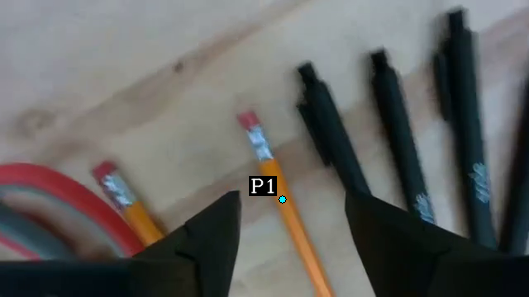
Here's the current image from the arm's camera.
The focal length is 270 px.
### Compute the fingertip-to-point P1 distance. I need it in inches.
0.2 inches

